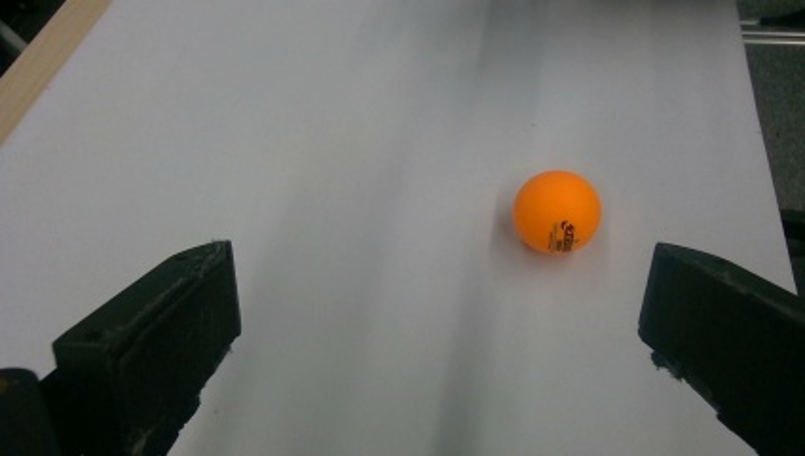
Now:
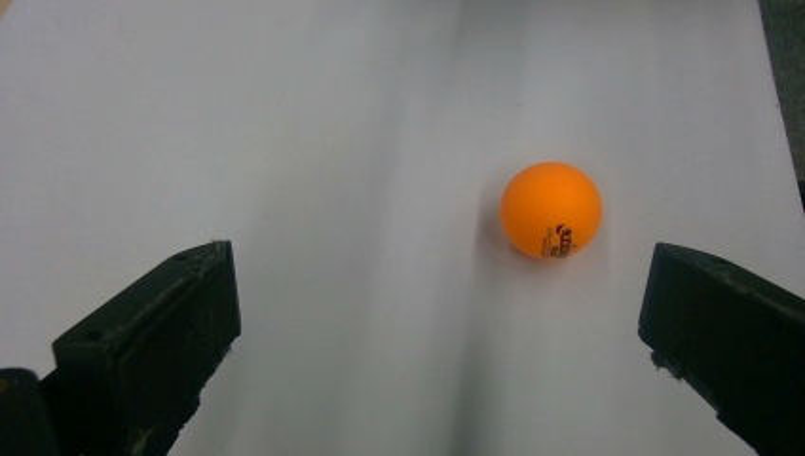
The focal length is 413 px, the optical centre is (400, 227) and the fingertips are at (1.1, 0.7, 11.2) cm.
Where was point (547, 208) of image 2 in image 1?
[554, 208]
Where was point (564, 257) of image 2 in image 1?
[568, 251]
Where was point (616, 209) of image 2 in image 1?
[615, 216]
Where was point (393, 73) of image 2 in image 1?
[421, 93]
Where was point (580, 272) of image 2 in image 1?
[582, 268]
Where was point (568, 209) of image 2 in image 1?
[572, 209]
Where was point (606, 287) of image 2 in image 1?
[605, 281]
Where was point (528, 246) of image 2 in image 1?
[537, 241]
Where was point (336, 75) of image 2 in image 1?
[370, 94]
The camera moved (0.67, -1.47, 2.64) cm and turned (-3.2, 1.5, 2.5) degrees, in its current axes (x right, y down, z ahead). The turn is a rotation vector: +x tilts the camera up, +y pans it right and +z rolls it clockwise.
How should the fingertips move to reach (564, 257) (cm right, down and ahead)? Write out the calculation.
In image 1: (568, 251)
Lens distortion: small
With the camera's turn undone = (568, 251) rotated by (3.2, -1.5, -2.5) degrees = (556, 221)
Disparity in y = 221 - 257 = -36 px
Pixels from centre = 221 - 227 = -6 px
Depth = (focal length * move down - pixels from centre * move ahead) / disparity = (413 * (-1.47) - (-6) * 2.64) / (-36) = (-607.11 - (-15.84)) / (-36) = -591.27 / (-36) = 16.4 cm
Right of the camera = (x - centre x) * depth / focal length = (564 - 400) * 16.4 / 413 = 6.5 cm
Down from the camera = (y - centre y) * depth / focal length = (257 - 227) * 16.4 / 413 = 1.2 cm
From the fingertips = (right, down, depth) - fingertips = (6.5, 1.2, 16.4) - (1.1, 0.7, 11.2) = (5.4, 0.5, 5.2) cm
Between the fingers? no
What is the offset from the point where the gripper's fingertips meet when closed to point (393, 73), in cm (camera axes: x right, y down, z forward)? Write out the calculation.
In image 1: (421, 93)
Lens distortion: small
With the camera's turn undone = (421, 93) rotated by (3.2, -1.5, -2.5) degrees = (404, 67)
Disparity in x = 404 - 393 = 11 px
Pixels from centre = 404 - 400 = 4 px
Depth = (focal length * move right - pixels from centre * move ahead) / disparity = (413 * 0.67 - 4 * 2.64) / 11 = (276.71 - 10.56) / 11 = 266.15 / 11 = 24.2 cm
Right of the camera = (x - centre x) * depth / focal length = (393 - 400) * 24.2 / 413 = -0.4 cm
Down from the camera = (y - centre y) * depth / focal length = (73 - 227) * 24.2 / 413 = -9.0 cm
From the fingertips = (right, down, depth) - fingertips = (-0.4, -9.0, 24.2) - (1.1, 0.7, 11.2) = (-1.5, -9.7, 13.0) cm
Between the fingers? no
